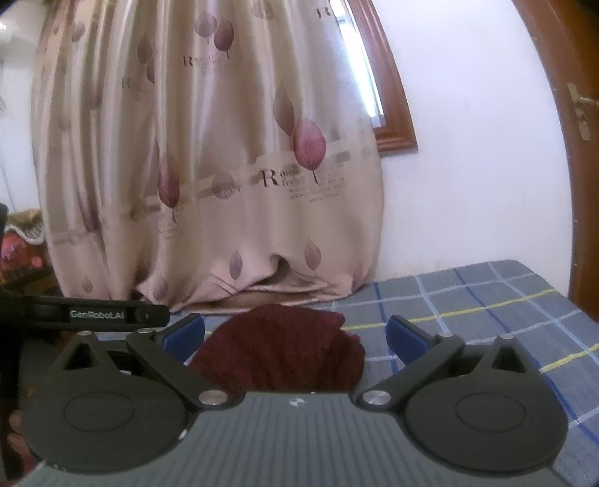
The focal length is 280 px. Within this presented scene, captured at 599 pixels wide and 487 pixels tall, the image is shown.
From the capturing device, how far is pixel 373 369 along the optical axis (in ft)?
1.23

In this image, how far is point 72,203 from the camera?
973 mm

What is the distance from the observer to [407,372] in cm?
6.7

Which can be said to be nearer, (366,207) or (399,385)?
(399,385)

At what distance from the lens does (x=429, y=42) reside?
1.706 ft

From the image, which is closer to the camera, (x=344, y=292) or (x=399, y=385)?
(x=399, y=385)

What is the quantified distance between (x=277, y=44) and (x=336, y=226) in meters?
0.53

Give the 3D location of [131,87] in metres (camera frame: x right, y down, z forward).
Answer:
(-0.565, -0.585, 0.735)

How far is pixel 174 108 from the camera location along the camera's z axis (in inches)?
26.72

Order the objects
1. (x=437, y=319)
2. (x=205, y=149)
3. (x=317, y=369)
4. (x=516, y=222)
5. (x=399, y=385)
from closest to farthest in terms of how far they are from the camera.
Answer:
1. (x=399, y=385)
2. (x=317, y=369)
3. (x=437, y=319)
4. (x=516, y=222)
5. (x=205, y=149)

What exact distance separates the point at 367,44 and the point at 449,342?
0.77m

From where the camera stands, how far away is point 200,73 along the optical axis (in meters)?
0.70

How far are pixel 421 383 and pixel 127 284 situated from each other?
37.24 inches

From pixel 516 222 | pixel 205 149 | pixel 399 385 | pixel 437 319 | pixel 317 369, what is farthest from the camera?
pixel 205 149

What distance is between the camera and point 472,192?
0.59 meters

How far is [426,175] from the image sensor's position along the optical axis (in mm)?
616

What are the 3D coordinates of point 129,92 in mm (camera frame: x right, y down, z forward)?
(-568, -562, 734)

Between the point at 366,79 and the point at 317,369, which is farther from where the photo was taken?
the point at 366,79

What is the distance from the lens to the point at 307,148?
2.186ft

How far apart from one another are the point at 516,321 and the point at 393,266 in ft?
1.19

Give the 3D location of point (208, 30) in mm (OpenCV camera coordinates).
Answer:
(-273, -736, 671)

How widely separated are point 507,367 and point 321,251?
0.67m

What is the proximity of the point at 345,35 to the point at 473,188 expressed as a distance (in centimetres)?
53.4
